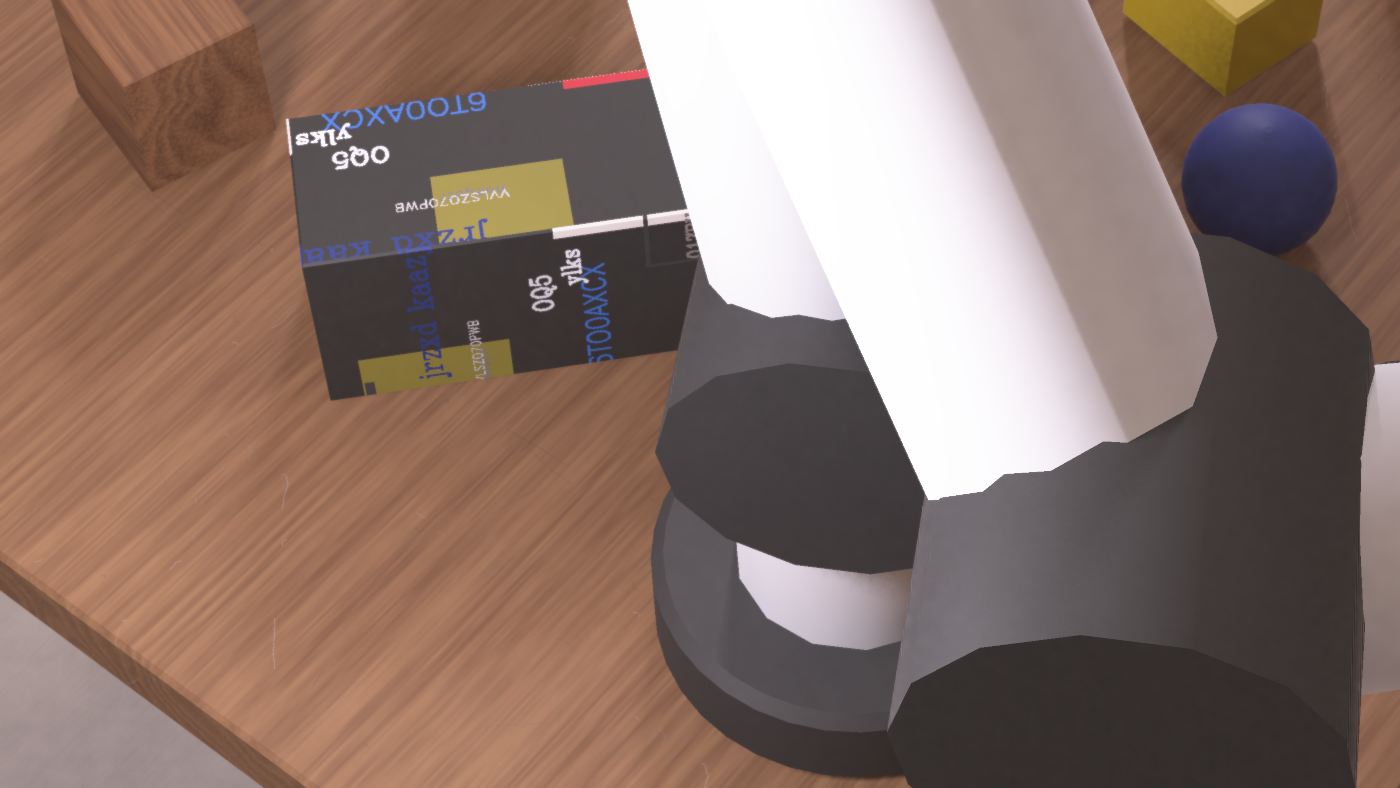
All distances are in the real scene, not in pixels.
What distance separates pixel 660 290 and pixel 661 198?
3.9 cm

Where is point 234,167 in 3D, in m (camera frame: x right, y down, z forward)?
(-0.165, -0.081, 1.087)

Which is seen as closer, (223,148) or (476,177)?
(476,177)

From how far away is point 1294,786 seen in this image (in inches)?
24.66

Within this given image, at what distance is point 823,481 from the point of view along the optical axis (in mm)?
823

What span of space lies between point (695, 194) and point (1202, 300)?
0.587 ft

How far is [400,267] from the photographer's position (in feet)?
3.194

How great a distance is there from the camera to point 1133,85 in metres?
1.097

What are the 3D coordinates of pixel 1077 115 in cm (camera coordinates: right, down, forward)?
(7.7, -5.7, 62.2)

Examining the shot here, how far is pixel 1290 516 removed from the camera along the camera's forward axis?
0.619m

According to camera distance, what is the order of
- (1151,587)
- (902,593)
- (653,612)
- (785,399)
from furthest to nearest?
(653,612) → (902,593) → (785,399) → (1151,587)

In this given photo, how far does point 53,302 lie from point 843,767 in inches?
12.94

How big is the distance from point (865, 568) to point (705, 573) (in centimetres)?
9.4

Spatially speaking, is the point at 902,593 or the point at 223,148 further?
the point at 223,148

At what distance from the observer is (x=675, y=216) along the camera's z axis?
975 mm

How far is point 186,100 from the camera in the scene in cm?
105.8

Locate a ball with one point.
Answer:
[1260, 178]

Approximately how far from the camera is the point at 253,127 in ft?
3.568
